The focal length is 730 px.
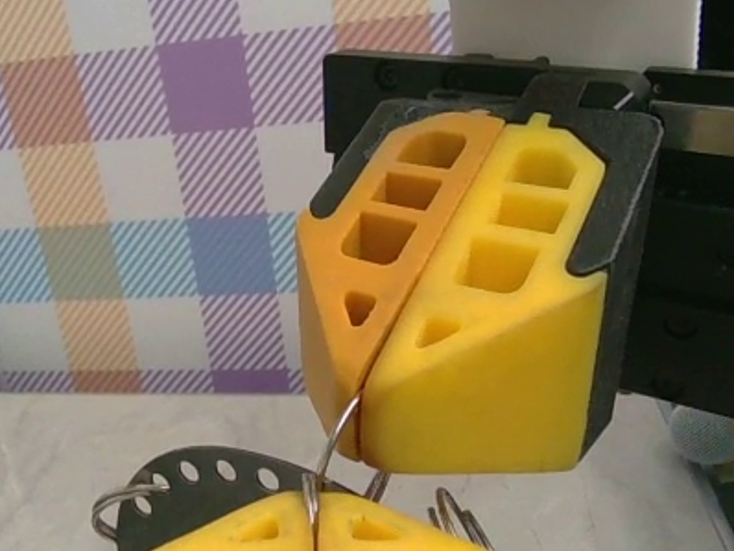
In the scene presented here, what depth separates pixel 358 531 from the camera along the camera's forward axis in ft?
0.266

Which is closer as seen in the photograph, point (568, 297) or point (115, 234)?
point (568, 297)

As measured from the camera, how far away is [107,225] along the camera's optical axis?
0.763 metres

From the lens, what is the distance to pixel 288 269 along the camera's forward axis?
757 mm

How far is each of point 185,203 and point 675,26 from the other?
649mm

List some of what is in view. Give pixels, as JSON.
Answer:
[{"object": "keyring", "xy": [332, 454]}]

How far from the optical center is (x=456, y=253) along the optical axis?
10.9cm

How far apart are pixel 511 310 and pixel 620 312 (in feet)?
0.088

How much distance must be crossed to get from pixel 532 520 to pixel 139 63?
1.778 feet

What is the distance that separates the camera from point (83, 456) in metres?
0.632

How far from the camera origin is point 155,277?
2.551 feet

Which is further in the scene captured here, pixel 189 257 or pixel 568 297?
pixel 189 257

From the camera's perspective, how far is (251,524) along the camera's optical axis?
3.16 inches

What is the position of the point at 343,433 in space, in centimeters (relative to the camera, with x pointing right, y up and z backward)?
(-0.3, -2.1, -9.7)

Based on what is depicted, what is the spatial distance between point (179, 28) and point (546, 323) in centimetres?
66.3

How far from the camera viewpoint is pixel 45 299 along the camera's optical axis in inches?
31.65

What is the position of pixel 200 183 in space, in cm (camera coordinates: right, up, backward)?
(-17.2, 9.5, -73.4)

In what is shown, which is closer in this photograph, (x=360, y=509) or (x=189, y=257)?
(x=360, y=509)
